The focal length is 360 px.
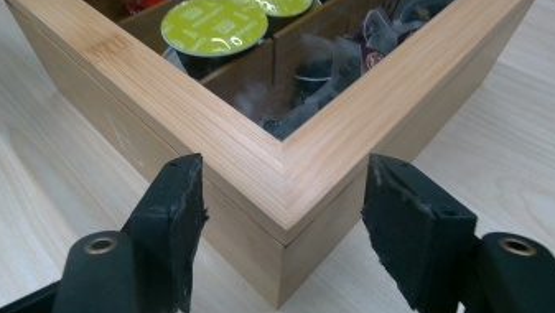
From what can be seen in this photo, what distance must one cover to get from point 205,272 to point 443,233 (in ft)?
0.457

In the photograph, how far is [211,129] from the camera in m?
0.126

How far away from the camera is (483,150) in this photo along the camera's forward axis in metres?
0.239

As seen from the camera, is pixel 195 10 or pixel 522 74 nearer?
pixel 195 10

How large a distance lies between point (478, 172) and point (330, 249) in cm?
11.2

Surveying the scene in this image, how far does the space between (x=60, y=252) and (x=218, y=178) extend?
0.127 metres

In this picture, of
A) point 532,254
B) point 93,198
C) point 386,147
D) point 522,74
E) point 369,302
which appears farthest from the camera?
point 522,74

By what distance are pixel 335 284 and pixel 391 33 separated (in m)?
0.140

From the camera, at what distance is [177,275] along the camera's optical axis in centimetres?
7.2

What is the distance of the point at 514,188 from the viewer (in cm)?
22.1

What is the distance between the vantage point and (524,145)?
9.55 inches

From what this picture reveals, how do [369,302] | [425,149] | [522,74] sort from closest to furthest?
[369,302] → [425,149] → [522,74]

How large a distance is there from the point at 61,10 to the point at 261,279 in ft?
0.539

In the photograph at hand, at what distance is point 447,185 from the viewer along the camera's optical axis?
221 mm

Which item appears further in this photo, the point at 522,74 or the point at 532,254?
the point at 522,74

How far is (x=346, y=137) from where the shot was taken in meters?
0.126

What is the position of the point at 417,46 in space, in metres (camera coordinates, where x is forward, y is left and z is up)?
(0.160, -0.061, 0.048)

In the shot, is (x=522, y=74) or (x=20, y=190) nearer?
(x=20, y=190)

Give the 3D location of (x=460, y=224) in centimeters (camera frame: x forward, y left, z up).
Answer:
(7.0, -3.5, -1.3)

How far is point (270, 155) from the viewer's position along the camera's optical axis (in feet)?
0.393

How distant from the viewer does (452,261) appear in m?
0.073

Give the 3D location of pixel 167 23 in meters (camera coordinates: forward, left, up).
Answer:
(0.176, 0.056, 0.067)

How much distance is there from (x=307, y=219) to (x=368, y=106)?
0.052m
